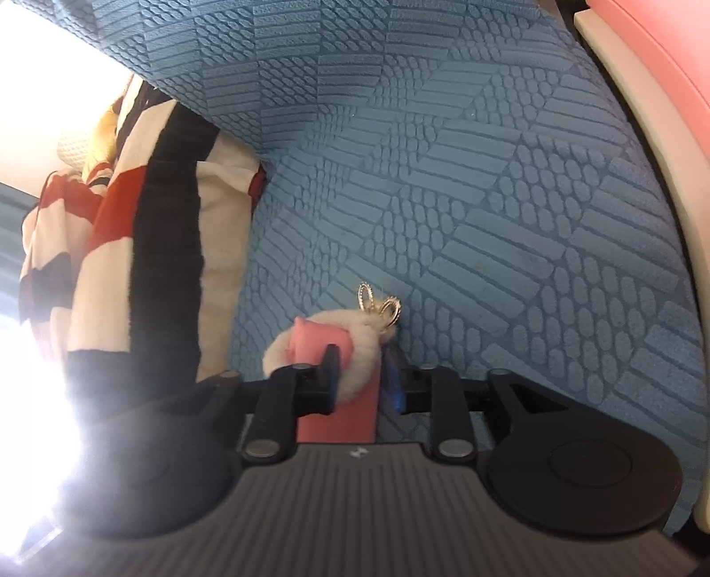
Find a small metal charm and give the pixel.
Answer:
[391, 312]

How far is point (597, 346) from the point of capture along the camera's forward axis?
126 millimetres

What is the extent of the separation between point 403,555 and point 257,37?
1.113 ft

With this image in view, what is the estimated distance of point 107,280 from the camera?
25.3cm

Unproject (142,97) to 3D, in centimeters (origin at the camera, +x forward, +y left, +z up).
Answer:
(69.7, 63.8, 52.7)

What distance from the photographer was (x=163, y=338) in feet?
0.890

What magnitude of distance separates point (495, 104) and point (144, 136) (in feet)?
1.216

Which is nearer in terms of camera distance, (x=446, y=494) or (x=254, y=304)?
(x=446, y=494)

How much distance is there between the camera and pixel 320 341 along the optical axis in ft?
0.462

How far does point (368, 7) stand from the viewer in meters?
0.202

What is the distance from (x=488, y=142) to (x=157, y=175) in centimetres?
31.8

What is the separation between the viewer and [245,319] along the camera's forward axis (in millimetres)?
317

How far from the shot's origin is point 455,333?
0.176 metres

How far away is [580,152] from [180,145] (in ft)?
1.232

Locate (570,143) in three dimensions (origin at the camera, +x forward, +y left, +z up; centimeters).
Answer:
(14.7, -11.9, 7.6)

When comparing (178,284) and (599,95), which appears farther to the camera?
(178,284)

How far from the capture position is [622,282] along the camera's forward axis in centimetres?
12.2

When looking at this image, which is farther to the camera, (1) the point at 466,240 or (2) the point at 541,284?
(1) the point at 466,240
